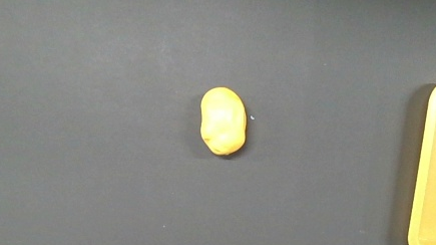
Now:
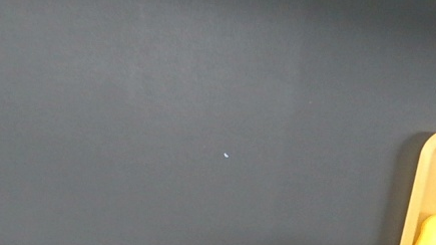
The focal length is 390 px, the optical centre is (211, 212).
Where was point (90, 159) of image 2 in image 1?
[127, 130]
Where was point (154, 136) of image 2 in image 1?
[186, 104]
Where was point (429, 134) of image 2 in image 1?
[434, 84]
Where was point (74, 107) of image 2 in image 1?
[110, 83]
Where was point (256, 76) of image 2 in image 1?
[275, 44]
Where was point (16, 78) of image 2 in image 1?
[55, 60]
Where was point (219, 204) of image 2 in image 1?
[248, 163]
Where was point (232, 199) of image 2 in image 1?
[259, 158]
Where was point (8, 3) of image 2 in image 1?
out of view
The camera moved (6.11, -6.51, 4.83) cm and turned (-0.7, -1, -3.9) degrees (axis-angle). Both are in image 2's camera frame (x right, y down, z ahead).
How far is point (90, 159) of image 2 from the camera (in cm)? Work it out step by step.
In image 1: (127, 130)
Lens distortion: small
Without the rotation = (127, 130) rotated by (0.7, 1, 3.9) degrees = (140, 120)
Parallax in x = 140 − 90 = 50 px
Pixels from centre = 140 − 211 = -71 px
Depth = (focal length × move right − pixels from centre × move ahead) ÷ parallax = (390 × 6.11 − (-71) × 4.83) ÷ 50 = (2382.9 − (-342.93)) ÷ 50 = 2725.83 ÷ 50 = 54.5 cm
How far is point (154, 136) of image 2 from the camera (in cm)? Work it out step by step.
In image 1: (186, 104)
Lens distortion: small
Without the rotation = (186, 104) rotated by (0.7, 1, 3.9) degrees = (200, 98)
Parallax in x = 200 − 154 = 46 px
Pixels from centre = 200 − 211 = -11 px
Depth = (focal length × move right − pixels from centre × move ahead) ÷ parallax = (390 × 6.11 − (-11) × 4.83) ÷ 46 = (2382.9 − (-53.13)) ÷ 46 = 2436.03 ÷ 46 = 53.0 cm
